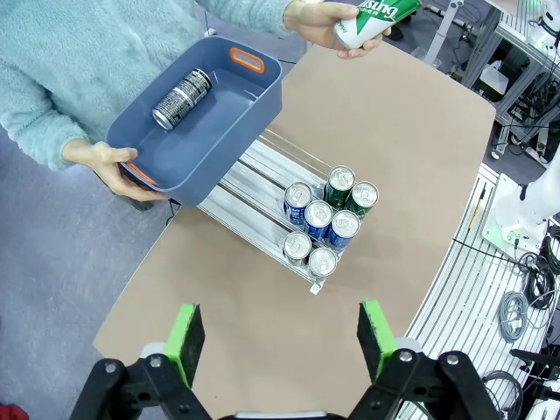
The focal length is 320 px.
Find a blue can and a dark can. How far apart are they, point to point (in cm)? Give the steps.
Blue can: pixel (318, 212), depth: about 56.8 cm
Dark can: pixel (195, 87), depth: about 52.5 cm
Difference in the image plane: about 31.7 cm
Depth difference = 56.8 - 52.5 = 4.3 cm
Distance = sqrt(difference in the image plane^2 + depth difference^2) = sqrt(31.7^2 + 4.3^2) = 32.0 cm
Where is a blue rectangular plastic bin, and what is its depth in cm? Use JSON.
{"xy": [184, 161], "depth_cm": 53.5}
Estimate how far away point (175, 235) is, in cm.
71.2
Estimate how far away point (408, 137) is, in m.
0.767
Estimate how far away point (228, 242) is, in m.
0.703
